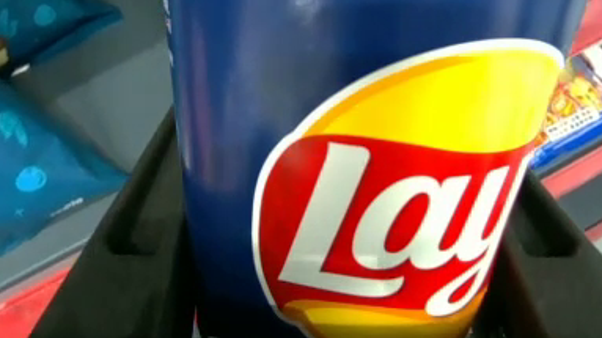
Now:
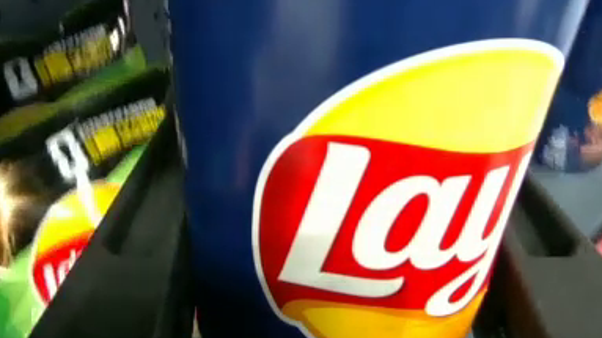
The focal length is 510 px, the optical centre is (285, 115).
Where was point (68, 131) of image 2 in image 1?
out of view
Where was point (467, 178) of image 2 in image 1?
on the gripper
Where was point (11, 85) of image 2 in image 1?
out of view
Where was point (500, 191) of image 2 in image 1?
on the gripper
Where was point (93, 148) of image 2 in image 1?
out of view
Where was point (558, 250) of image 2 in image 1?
on the gripper
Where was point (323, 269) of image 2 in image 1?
moved
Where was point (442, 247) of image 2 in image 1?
on the gripper
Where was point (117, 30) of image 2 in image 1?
out of view
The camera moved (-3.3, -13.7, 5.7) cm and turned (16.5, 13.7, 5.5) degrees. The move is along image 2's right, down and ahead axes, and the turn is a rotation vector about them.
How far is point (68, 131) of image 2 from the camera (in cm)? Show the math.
Match in image 1: out of view, so can't triangulate
Estimated depth ≈ 26.9 cm
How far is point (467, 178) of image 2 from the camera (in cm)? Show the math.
Match in image 1: it moves with the camera, so can't triangulate
Estimated depth ≈ 5.8 cm
